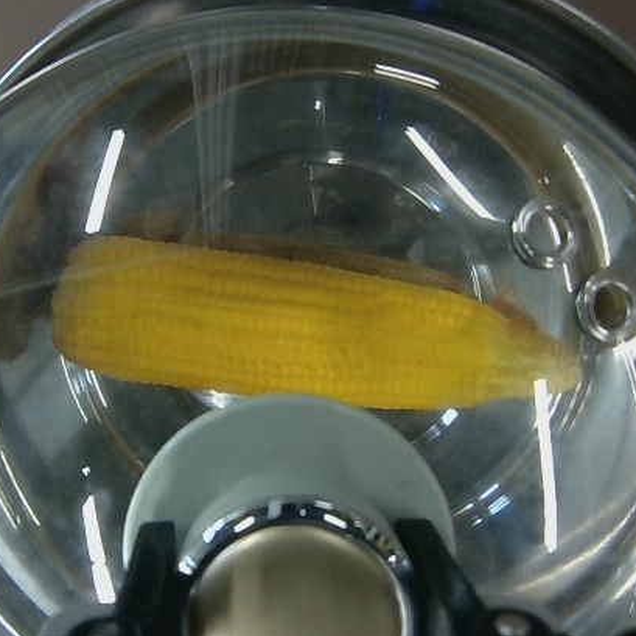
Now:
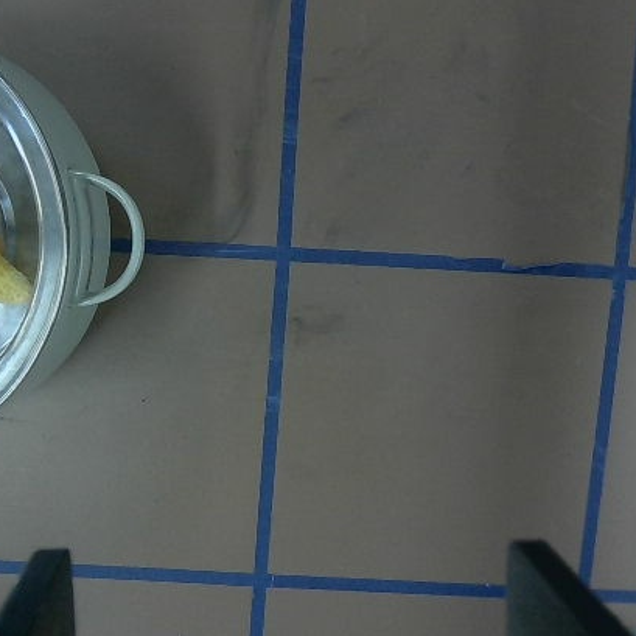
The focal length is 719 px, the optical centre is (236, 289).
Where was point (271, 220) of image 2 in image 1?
out of view
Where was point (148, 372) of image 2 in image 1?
out of view
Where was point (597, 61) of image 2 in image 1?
out of view
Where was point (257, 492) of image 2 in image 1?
out of view
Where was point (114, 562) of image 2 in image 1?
out of view
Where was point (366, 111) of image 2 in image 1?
out of view
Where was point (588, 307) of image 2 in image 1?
out of view
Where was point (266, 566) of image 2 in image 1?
out of view
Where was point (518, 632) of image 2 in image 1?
on the gripper
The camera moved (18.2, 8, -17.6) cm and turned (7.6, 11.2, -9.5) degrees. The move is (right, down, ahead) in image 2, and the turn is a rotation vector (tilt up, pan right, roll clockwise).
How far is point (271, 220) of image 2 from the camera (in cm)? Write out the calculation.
Match in image 1: out of view, so can't triangulate
Estimated depth ~ 49.9 cm
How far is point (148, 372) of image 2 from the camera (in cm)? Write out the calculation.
Match in image 1: out of view, so can't triangulate
Estimated depth ~ 51.0 cm
